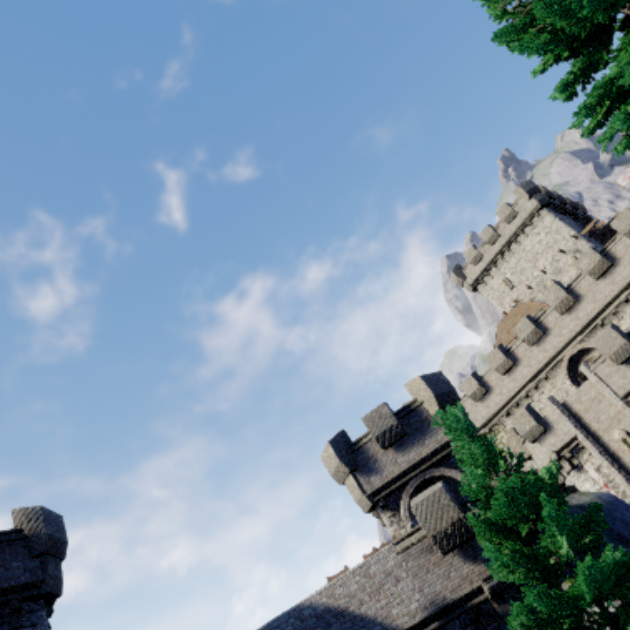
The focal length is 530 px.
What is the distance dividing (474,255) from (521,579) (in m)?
48.3

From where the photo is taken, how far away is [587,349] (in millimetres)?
37622

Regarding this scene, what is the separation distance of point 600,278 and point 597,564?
2996 cm

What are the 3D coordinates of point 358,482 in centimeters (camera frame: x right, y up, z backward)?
(192, -787, -2400)

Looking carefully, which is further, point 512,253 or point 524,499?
point 512,253

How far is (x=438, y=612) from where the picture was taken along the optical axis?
1663 cm

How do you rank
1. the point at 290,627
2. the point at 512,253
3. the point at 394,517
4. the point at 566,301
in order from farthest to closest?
the point at 512,253, the point at 566,301, the point at 394,517, the point at 290,627

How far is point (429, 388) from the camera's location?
2425 cm

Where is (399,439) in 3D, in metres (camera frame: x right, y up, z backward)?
(3.79, -5.86, -24.21)

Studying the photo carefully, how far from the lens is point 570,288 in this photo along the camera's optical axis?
125 ft

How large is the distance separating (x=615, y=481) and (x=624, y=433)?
2868 millimetres

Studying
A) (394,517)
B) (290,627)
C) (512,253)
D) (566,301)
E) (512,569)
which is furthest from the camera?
(512,253)

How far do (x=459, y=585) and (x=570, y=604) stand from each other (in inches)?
250

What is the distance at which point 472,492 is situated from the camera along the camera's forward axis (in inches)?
531

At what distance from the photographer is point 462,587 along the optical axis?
55.0 ft

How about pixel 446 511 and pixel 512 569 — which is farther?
pixel 446 511

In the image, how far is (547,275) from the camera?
173 feet

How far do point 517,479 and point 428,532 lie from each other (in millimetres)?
5892

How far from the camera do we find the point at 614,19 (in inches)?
543

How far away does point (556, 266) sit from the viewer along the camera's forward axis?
52.2 meters

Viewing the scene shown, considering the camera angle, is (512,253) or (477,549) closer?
(477,549)

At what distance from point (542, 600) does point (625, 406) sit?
23.3 metres

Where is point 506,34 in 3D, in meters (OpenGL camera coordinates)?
(4.92, 7.22, -15.41)
